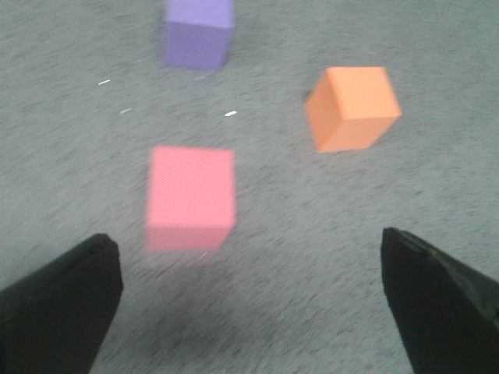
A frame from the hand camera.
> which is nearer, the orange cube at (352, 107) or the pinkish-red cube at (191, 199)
Pretty sure it's the pinkish-red cube.
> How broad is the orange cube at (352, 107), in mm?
Approximately 88 mm.
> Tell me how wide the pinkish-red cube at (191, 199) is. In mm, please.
Close to 61 mm.
